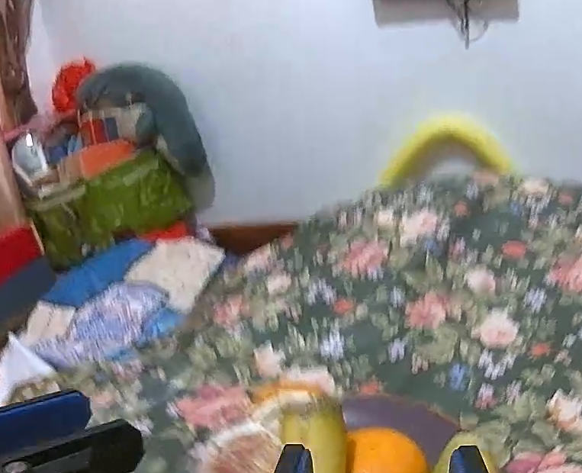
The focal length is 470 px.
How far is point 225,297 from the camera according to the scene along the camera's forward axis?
628 millimetres

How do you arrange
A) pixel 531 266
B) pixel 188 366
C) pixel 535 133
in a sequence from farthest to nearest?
pixel 535 133, pixel 531 266, pixel 188 366

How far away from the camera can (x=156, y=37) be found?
165.6cm

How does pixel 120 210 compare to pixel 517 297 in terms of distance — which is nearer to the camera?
pixel 517 297

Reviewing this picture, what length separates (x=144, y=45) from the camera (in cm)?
169.3

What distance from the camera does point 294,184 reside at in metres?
1.671

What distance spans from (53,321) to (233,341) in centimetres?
70.2

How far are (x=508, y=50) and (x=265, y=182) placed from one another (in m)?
0.938

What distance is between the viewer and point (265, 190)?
1.729 meters

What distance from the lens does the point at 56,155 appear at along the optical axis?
1690 millimetres

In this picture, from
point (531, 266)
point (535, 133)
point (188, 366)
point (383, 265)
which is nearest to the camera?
point (188, 366)

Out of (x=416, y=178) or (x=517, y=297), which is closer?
(x=517, y=297)

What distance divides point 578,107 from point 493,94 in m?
0.251

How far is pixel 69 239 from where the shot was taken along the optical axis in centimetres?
162.9

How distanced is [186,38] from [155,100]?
25.3cm

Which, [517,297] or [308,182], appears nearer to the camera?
[517,297]

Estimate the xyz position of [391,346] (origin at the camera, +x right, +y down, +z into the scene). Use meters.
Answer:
(0.088, 0.096, 0.399)

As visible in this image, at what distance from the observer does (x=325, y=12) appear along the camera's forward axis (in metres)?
1.367

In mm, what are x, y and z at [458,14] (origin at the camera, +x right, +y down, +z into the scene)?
(433, -661, 1196)

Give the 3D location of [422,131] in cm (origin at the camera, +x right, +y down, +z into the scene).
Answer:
(38.3, -32.9, 137.8)

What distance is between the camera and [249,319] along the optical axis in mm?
530

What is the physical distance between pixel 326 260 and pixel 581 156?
103.1 cm

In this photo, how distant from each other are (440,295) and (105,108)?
5.193 feet
